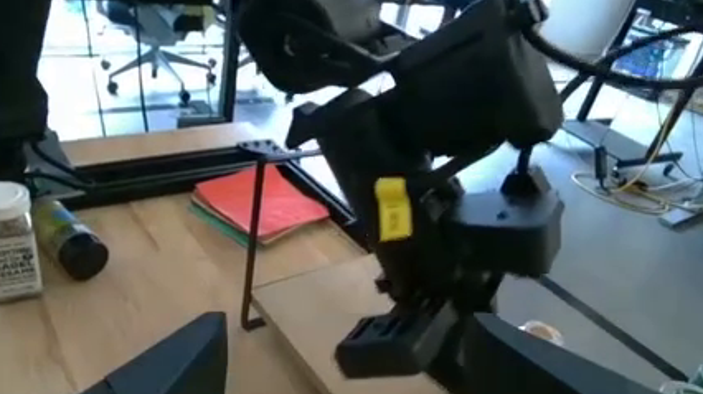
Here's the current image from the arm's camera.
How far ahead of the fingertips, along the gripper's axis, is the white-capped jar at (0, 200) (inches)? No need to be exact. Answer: about 13in
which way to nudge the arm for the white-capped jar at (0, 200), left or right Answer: left
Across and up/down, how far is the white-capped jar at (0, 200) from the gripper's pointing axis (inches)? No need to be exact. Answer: 10in to the left, then 3in down
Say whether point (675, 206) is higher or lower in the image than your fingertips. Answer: higher
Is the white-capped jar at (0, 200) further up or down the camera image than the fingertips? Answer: up
